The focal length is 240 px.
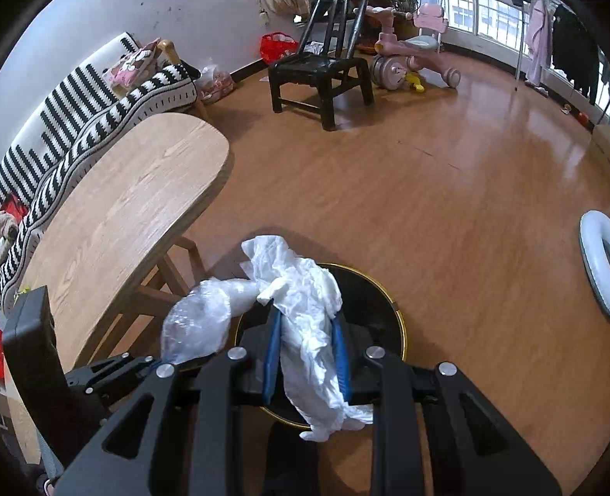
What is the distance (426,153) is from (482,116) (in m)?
0.629

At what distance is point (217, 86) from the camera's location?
1.381 m

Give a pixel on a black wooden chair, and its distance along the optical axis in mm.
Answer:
(321,78), 772 mm

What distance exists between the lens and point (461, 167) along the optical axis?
73.3 centimetres

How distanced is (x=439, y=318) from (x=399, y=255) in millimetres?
205

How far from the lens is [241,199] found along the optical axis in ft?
2.771

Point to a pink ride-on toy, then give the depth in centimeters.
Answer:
[414, 58], 106.0 centimeters

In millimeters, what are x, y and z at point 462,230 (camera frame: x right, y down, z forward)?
(480, -56, 612)

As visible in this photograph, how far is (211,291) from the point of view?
14.4 cm

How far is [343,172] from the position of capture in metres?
0.813

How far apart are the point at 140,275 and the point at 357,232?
582 millimetres

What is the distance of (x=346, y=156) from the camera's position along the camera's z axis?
2.806ft

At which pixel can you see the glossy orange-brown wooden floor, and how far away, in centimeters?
[441,198], 68.3 centimeters

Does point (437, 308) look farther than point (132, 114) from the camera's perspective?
No

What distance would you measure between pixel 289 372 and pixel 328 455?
0.519m

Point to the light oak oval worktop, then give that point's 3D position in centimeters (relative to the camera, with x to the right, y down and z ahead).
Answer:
[123, 198], at (-26.0, -7.2, 26.3)

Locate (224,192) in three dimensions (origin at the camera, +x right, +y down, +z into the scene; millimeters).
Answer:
(-316, -219, 885)

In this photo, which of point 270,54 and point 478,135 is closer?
point 478,135

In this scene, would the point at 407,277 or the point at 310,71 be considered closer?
the point at 407,277

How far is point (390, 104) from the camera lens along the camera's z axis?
101.7 cm

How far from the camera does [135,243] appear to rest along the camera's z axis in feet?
0.676
